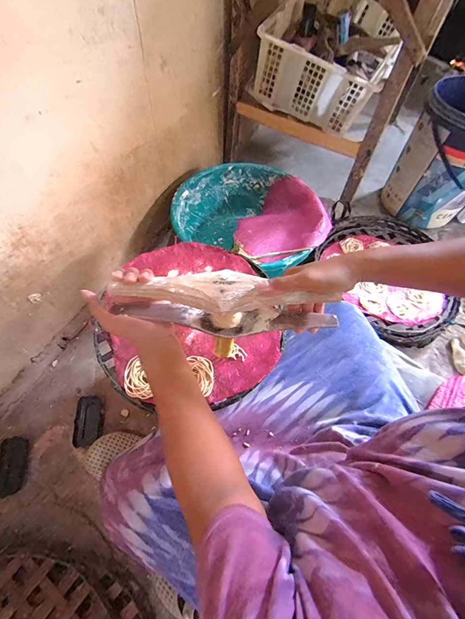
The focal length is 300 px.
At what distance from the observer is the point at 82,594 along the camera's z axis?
1.800ft

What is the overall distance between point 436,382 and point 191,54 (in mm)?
1036

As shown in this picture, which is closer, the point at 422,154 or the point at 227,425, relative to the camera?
the point at 227,425

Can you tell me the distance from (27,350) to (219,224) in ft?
2.33

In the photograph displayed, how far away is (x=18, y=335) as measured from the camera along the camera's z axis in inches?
25.76

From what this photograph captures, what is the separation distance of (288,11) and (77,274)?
3.494ft

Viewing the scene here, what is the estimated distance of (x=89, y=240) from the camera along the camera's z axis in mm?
728

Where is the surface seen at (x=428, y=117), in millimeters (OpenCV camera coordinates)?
(594, -585, 896)

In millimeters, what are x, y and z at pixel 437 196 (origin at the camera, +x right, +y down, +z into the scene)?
(695, -383, 1005)

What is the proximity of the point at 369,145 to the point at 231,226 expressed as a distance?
1.649 ft

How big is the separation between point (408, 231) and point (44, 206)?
107.6 centimetres

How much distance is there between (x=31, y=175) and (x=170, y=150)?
1.500 ft

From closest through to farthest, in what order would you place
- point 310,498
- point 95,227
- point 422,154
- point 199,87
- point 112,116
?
point 310,498 < point 112,116 < point 95,227 < point 199,87 < point 422,154

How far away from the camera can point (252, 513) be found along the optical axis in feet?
1.01

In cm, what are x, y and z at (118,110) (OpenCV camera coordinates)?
(-25.4, -44.5, 65.0)

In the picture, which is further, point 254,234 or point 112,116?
point 254,234

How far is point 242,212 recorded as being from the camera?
110.9 centimetres

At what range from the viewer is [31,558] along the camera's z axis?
57.5 cm

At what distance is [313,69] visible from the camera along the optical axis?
79.3 centimetres

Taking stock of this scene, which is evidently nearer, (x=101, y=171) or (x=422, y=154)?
(x=101, y=171)

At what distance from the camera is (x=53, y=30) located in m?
0.47

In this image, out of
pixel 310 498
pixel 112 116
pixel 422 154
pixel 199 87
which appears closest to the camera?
pixel 310 498

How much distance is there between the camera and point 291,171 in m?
1.30
